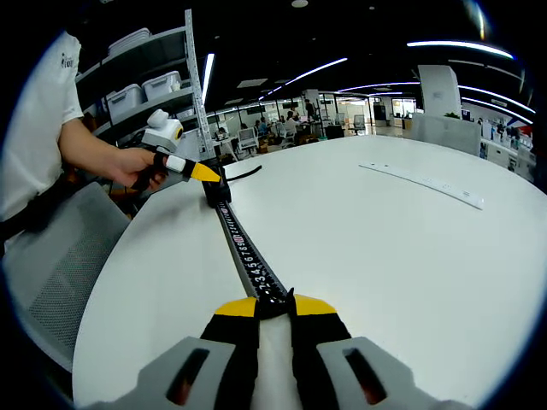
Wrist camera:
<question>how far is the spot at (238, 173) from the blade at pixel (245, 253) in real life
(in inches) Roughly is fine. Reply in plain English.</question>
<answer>They're about 15 inches apart.</answer>
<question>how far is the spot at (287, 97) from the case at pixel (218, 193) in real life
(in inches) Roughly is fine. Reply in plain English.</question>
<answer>They're about 245 inches apart.</answer>
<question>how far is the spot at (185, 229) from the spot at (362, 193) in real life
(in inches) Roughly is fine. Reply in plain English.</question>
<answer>They're about 11 inches apart.</answer>
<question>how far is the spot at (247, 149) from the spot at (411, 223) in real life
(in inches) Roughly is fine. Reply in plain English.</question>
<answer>They're about 165 inches apart.</answer>
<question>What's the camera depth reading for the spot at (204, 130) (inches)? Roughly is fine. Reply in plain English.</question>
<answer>Around 38 inches.</answer>
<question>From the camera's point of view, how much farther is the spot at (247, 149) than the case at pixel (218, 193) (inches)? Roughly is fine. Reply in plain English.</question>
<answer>146 inches farther.</answer>
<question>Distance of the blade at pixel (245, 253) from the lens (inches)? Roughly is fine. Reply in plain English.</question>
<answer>Depth: 7 inches.</answer>
